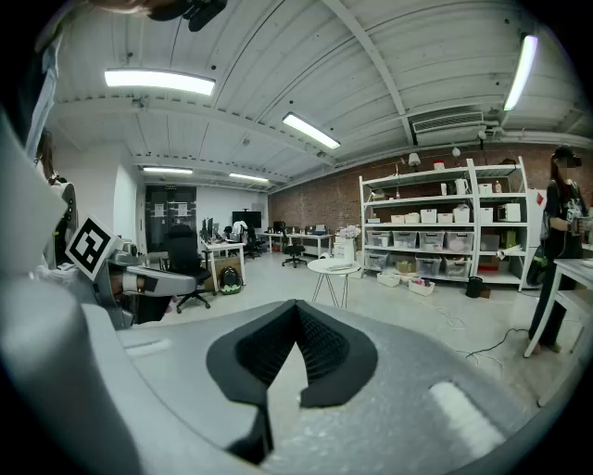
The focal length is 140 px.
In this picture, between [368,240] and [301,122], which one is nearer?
[301,122]

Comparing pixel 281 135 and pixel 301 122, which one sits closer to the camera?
pixel 301 122

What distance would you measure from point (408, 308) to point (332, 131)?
10.445 feet

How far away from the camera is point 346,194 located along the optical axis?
137.23 inches

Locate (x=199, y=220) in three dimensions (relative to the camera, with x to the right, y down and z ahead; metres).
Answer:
(-3.479, -0.400, 4.528)

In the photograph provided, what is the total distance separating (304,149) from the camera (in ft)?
9.241

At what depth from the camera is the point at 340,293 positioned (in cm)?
197.9

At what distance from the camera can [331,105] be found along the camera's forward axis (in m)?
1.693

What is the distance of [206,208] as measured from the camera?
464.2 centimetres

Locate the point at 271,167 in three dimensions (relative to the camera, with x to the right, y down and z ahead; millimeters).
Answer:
(-759, -2001, 4138)

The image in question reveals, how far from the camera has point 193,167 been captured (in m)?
3.035

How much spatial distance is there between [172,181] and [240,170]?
2310 millimetres

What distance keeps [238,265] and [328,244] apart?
254.4cm

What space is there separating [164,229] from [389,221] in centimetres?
671.5

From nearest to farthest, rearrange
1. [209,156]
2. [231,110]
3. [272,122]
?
[231,110] < [272,122] < [209,156]

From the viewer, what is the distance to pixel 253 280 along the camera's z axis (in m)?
2.577

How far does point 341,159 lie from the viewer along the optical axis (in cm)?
357.4
